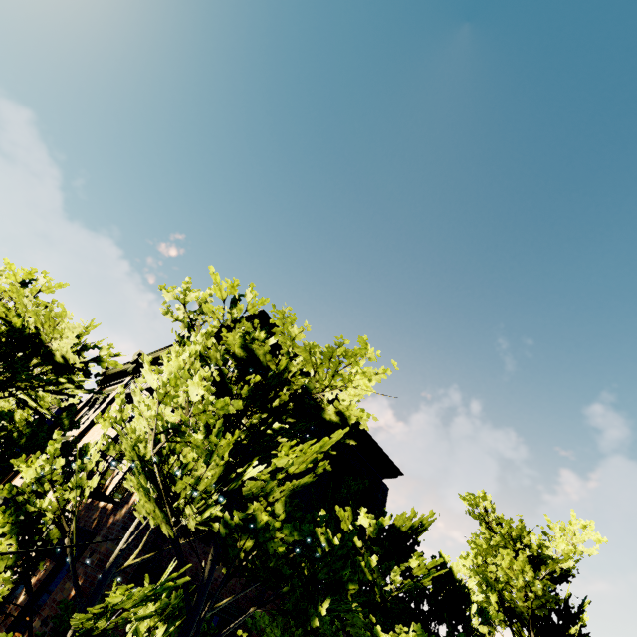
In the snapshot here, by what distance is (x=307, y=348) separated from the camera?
5508 mm

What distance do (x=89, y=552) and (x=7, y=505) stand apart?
1008cm

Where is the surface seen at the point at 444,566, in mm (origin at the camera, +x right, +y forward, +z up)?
(4734, 11977, -9338)

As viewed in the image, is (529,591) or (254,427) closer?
(254,427)

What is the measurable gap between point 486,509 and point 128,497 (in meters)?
20.4

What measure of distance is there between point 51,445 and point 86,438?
38.4 ft

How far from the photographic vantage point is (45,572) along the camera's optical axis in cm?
812

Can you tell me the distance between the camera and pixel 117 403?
20.1ft

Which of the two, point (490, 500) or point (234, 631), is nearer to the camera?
point (234, 631)

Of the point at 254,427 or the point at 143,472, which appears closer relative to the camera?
the point at 143,472

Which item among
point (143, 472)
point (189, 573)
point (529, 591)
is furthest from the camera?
point (529, 591)

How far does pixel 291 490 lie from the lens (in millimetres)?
3910

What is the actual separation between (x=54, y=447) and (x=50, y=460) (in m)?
0.21

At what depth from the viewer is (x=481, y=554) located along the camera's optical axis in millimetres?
17938

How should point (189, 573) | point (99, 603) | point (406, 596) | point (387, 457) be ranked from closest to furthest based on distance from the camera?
point (99, 603), point (189, 573), point (406, 596), point (387, 457)

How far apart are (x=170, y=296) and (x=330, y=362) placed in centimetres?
415

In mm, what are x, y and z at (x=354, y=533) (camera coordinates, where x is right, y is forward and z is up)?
(514, 4504, -3047)

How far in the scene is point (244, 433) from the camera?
6.98 metres

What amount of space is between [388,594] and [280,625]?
8.66ft

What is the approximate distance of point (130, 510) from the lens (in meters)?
7.56

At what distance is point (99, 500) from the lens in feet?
30.2

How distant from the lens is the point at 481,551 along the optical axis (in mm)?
18016

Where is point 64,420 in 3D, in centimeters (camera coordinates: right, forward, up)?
(-822, 1029, -330)
